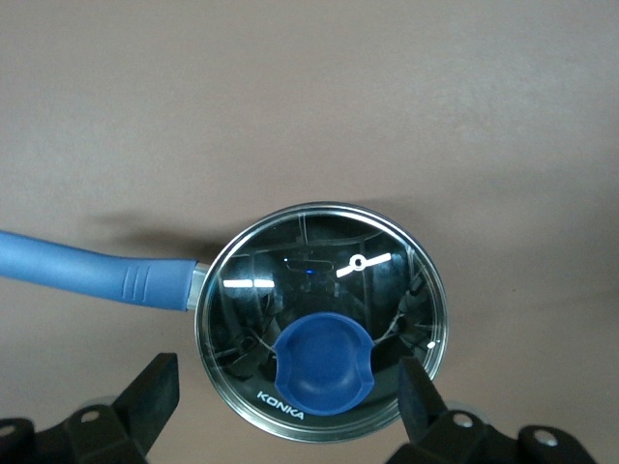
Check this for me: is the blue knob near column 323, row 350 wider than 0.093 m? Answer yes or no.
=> no
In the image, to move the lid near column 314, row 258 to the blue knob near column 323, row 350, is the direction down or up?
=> down
